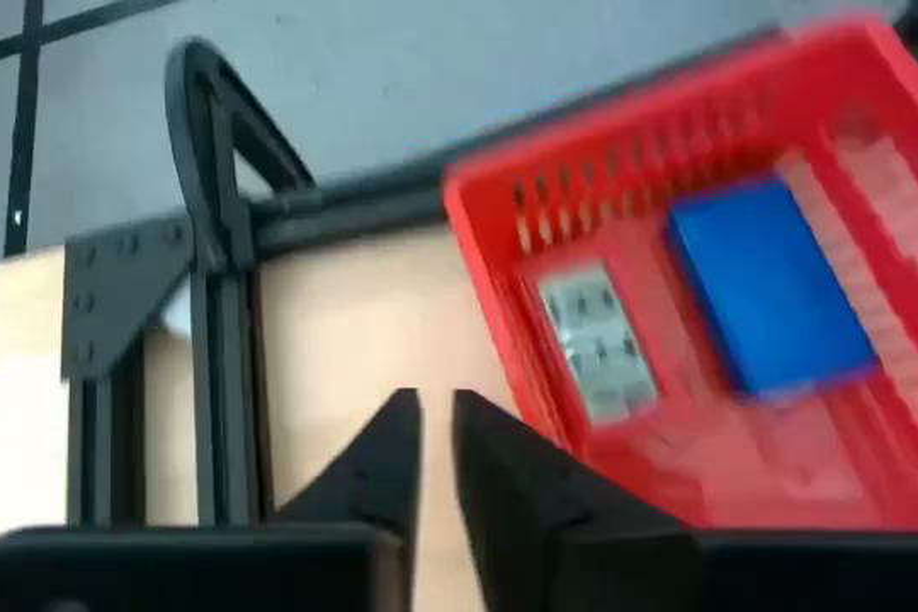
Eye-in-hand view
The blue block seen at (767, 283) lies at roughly 6.3 inches from the camera.
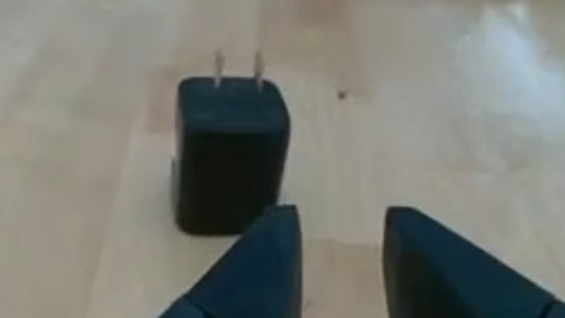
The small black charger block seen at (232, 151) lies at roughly 8.1 inches from the camera.
